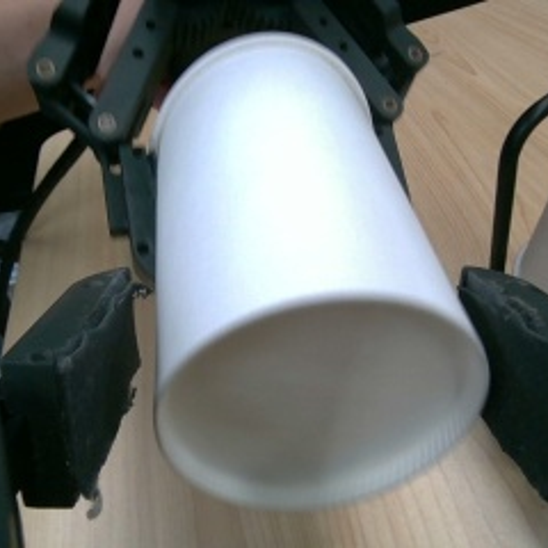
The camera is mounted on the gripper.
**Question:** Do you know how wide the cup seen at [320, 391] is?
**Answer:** About 4 centimeters, judging by the image.

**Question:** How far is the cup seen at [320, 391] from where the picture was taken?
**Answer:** Depth: 7 centimeters.

